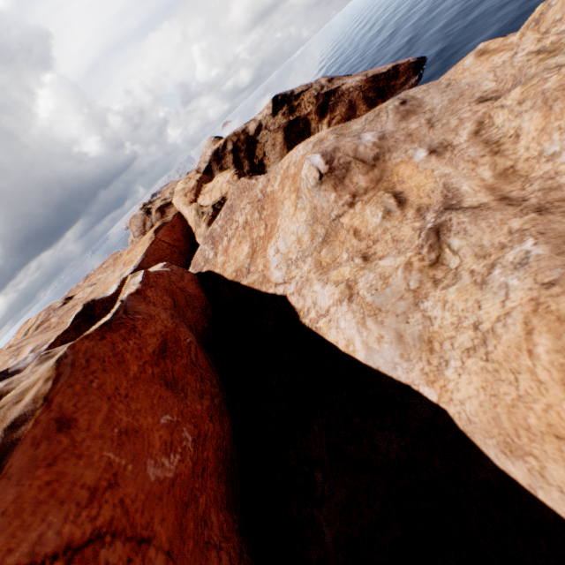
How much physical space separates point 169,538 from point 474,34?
177 feet

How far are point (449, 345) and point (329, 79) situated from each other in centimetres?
4720

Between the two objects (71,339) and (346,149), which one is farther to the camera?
(71,339)

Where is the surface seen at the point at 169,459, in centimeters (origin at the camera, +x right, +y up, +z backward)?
(-305, -476, -759)

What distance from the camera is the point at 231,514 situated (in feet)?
31.5

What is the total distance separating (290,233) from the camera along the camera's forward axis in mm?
17562

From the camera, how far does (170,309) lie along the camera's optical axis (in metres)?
15.3

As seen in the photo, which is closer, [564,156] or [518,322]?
[518,322]

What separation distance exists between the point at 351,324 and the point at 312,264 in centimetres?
532

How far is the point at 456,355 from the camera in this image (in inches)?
332

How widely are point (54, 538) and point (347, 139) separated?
17.4m

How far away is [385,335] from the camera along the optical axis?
10.4 metres

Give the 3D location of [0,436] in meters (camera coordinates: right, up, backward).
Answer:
(-5.60, -3.06, -5.61)

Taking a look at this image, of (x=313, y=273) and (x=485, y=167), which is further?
(x=313, y=273)

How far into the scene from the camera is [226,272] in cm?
2155

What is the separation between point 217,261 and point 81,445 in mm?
17326

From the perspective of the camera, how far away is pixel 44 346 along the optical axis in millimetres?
24609

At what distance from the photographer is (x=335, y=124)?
41.2 meters

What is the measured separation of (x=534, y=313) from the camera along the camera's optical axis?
7.02 meters

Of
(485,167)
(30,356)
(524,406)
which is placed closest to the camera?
(524,406)

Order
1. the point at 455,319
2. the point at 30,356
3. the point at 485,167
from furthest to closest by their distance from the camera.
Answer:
1. the point at 30,356
2. the point at 485,167
3. the point at 455,319

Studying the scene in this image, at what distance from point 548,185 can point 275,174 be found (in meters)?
14.9

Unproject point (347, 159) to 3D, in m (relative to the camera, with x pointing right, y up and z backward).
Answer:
(3.33, 6.32, -14.50)
